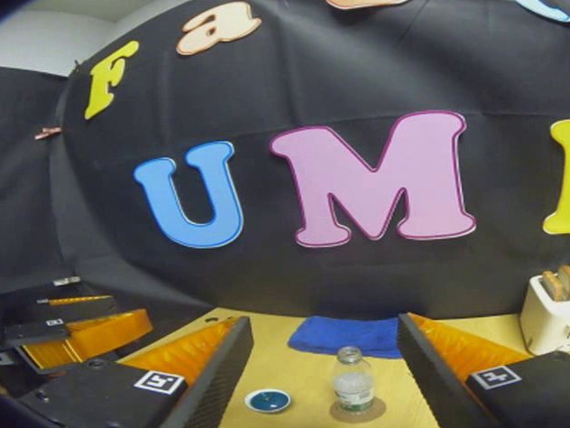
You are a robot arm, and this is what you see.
Prompt: Tell me the distance from the viewpoint to the teacup at (268, 400).
Response: 429 mm

Prompt: Compared to the bottle at (353, 381), how much farther from the lens is point (172, 213)?
Response: 376 mm

Prompt: How far do you reckon the bottle at (353, 381) is from point (517, 277)?
Response: 506 mm

Prompt: Which one is closer up, point (341, 45) or point (318, 356)?
Response: Point (341, 45)

Prompt: In this picture, how far from the camera is point (511, 134)?
Response: 371 mm

